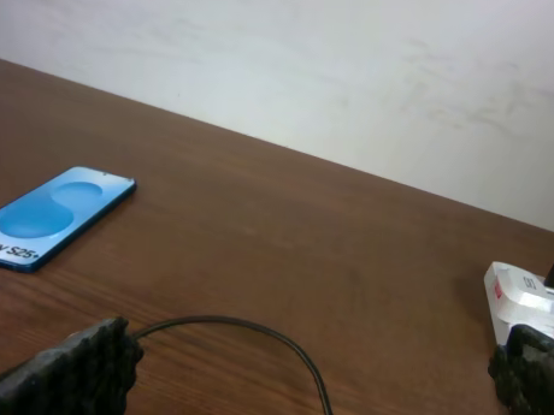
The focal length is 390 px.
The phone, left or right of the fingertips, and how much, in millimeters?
251 millimeters to the left
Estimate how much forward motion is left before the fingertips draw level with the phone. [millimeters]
212 millimeters
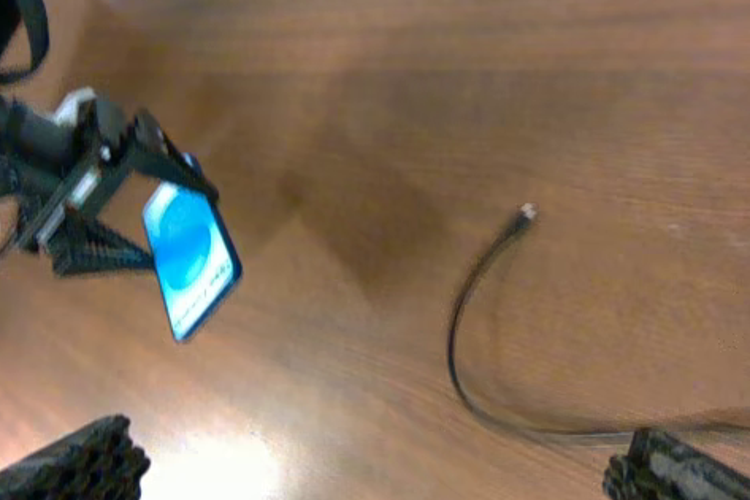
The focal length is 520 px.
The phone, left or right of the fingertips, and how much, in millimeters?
134 millimeters to the left
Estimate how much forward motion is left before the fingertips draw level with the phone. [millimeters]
261 millimeters
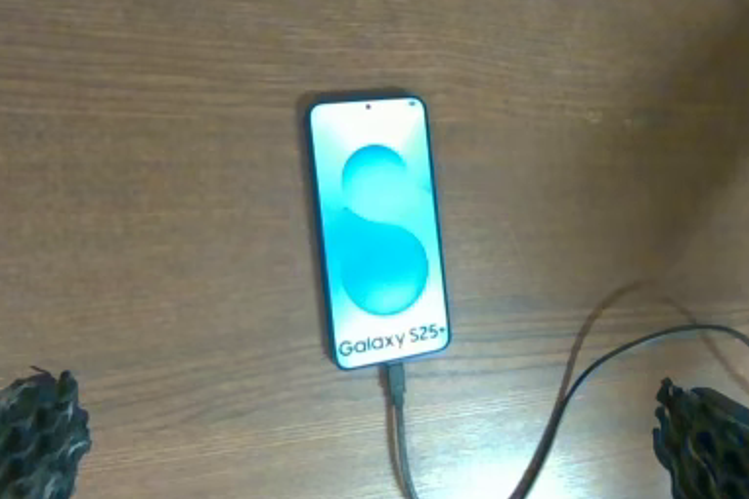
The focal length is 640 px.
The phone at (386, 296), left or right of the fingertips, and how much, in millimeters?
1 millimeter to the right
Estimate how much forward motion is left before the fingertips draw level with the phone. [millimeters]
244 millimeters
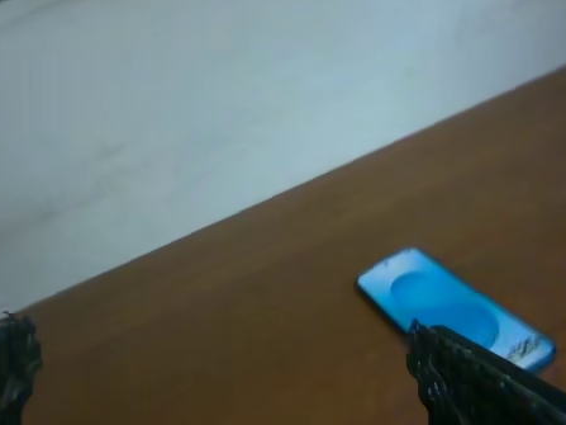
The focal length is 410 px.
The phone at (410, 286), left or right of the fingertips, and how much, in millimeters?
172 millimeters to the right
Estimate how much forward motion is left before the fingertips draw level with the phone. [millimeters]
247 millimeters
